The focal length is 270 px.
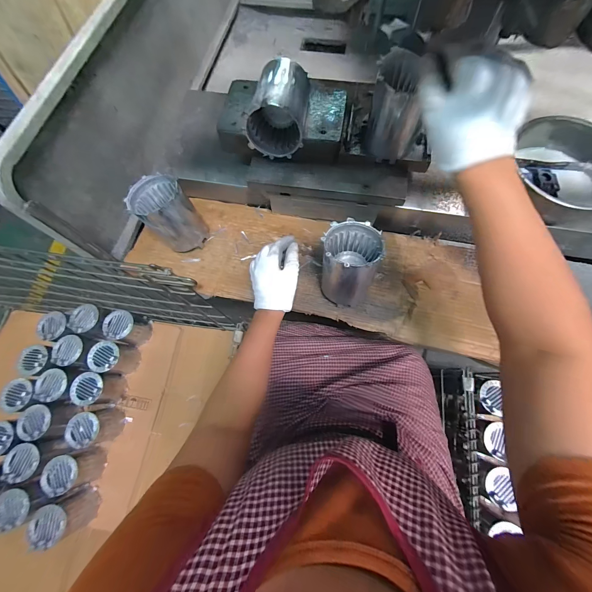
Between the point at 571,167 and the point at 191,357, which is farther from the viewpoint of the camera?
the point at 191,357

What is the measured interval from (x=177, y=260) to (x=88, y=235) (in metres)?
0.165

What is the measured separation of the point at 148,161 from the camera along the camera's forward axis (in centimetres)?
60.9

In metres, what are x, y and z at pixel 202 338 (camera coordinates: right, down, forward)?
(-0.326, 0.148, 0.942)

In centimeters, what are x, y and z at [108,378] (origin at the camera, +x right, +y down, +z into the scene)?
(-55.8, 24.6, 80.5)

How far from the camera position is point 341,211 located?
529 mm

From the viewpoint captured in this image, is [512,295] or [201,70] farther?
[201,70]

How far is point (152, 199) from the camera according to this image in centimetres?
49.9

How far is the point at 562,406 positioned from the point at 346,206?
412 millimetres

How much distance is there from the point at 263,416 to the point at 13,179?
52.2cm

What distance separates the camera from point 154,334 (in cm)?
88.4

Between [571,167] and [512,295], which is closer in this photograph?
[512,295]

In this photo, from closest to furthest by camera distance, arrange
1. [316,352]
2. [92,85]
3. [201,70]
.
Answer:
1. [92,85]
2. [316,352]
3. [201,70]

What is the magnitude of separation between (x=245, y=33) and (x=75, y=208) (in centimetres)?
82.8

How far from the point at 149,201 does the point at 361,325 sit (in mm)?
448

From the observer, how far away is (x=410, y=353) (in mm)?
673

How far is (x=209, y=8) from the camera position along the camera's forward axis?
73.1 cm

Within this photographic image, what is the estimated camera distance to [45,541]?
2.014 ft

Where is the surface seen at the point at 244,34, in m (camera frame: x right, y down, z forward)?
(-0.165, -0.832, 0.861)

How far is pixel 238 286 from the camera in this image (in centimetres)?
51.2

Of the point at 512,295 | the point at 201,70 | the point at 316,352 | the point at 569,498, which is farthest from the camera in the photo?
the point at 201,70

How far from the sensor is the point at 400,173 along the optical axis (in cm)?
47.7

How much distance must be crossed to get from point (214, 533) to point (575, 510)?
262mm
